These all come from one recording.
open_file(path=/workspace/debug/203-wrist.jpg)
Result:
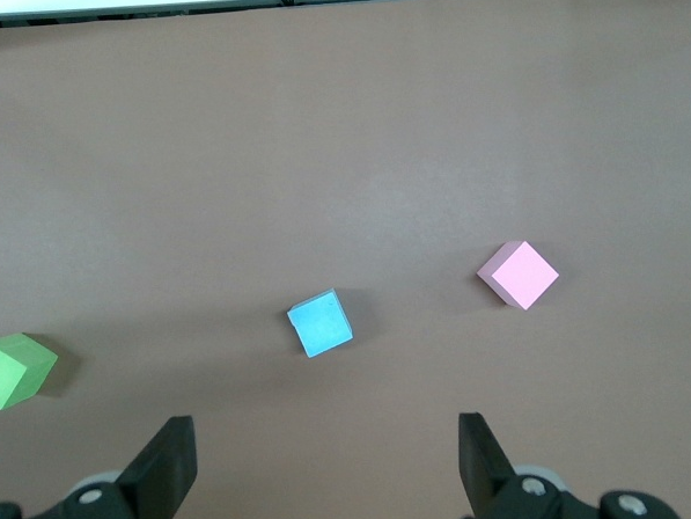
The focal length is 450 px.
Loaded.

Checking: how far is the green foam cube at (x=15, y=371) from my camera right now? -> 0.540 m.
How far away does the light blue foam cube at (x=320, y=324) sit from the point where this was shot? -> 0.540 m.
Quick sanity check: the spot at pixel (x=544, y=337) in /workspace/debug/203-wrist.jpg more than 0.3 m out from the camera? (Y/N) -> Y.
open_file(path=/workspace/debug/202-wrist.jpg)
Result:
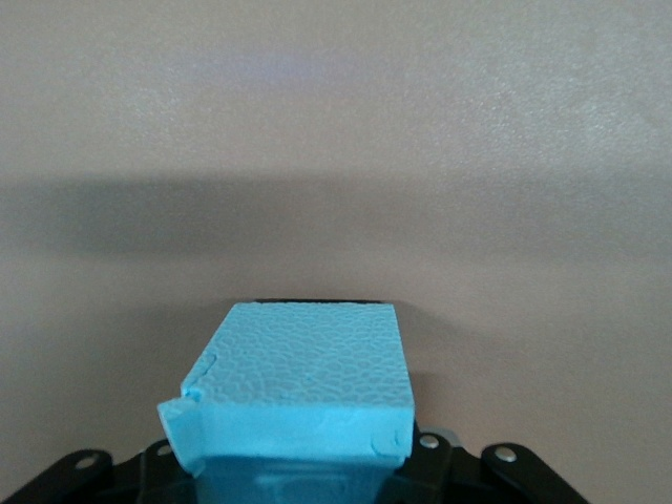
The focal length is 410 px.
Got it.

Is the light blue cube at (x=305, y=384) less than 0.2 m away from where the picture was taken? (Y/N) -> Y.
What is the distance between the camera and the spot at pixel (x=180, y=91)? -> 0.146 m.
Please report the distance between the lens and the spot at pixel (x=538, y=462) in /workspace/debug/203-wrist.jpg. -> 0.601 m.
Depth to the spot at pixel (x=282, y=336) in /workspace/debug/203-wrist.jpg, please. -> 0.600 m.
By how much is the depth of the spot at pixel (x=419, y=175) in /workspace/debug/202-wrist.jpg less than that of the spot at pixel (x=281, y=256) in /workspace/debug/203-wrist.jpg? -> 0.452 m.
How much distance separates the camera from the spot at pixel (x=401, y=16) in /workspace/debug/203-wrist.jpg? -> 0.588 m.
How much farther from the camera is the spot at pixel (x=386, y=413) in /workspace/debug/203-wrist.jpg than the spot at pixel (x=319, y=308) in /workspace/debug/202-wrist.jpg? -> 0.449 m.
